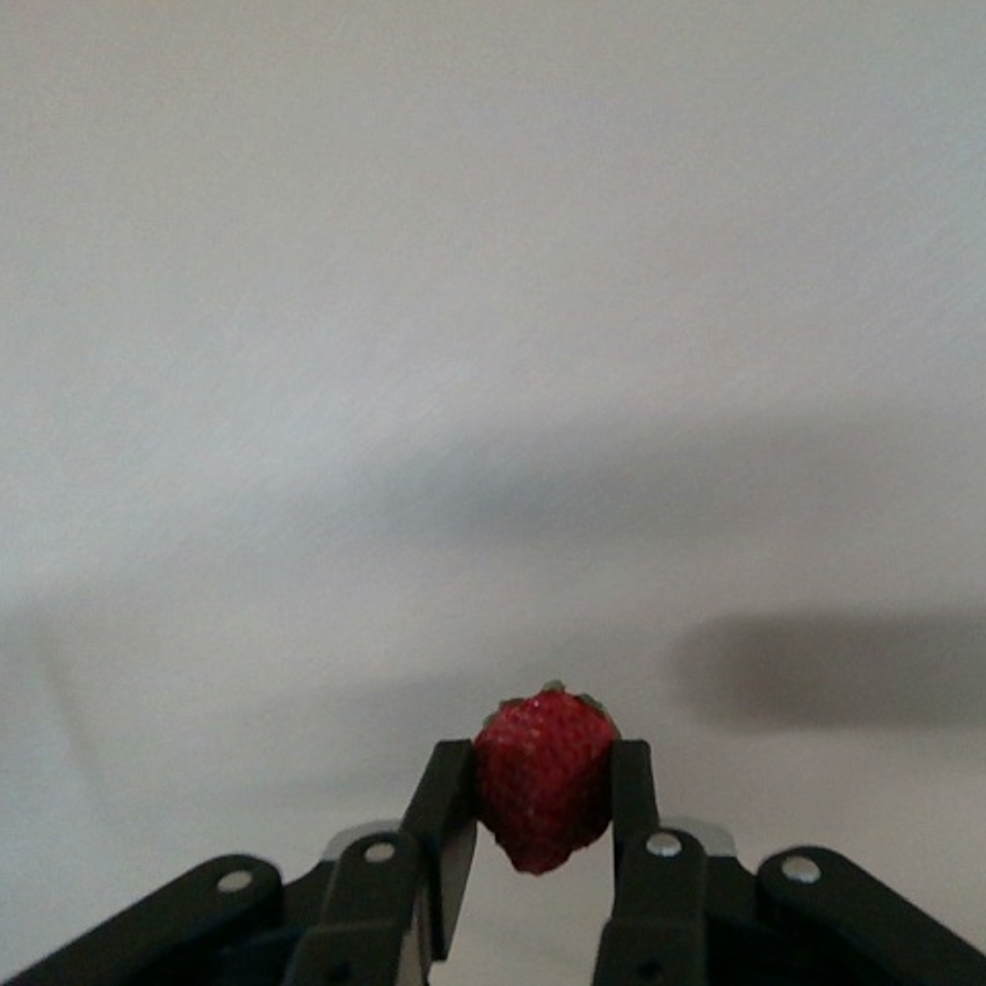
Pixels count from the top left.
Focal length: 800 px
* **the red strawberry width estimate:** 3.0 cm
